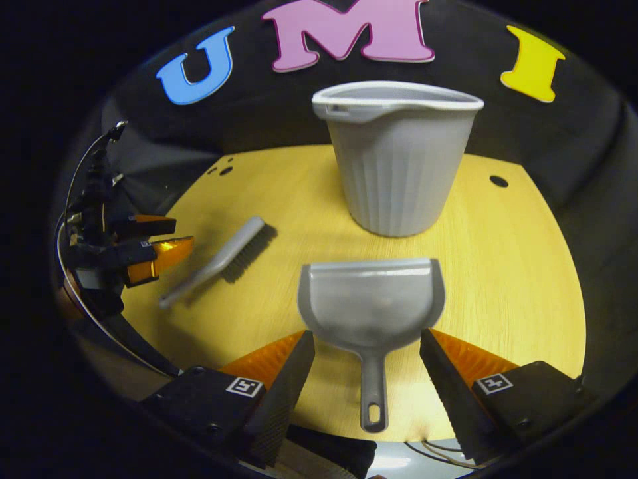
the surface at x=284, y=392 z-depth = 8 cm
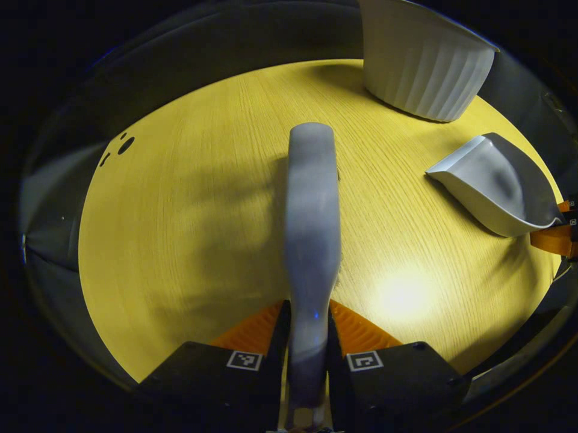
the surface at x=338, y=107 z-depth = 20 cm
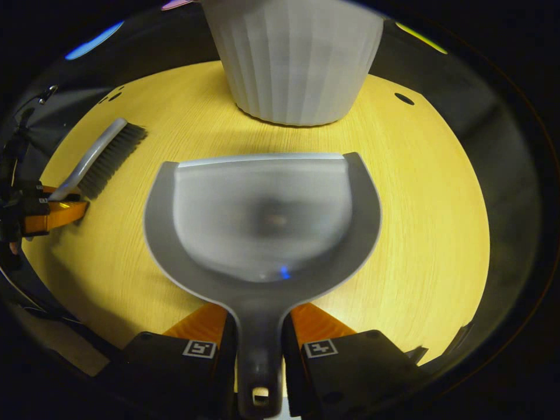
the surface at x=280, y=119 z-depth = 20 cm
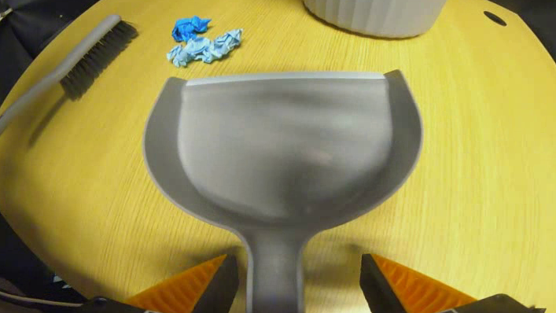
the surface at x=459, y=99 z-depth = 19 cm
